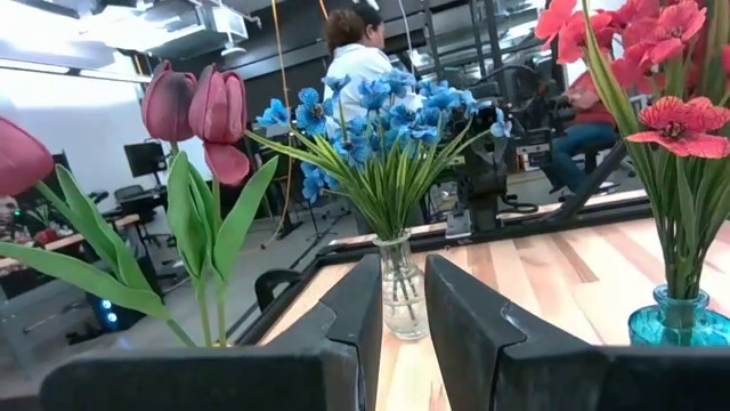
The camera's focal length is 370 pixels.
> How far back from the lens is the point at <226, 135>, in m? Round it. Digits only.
0.22
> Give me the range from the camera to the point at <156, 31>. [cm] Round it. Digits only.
428
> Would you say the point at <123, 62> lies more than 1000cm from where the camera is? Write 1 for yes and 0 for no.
0
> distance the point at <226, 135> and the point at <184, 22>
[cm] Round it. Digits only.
493
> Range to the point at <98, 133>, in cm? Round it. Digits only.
443
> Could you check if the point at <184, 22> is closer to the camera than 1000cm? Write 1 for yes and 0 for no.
1
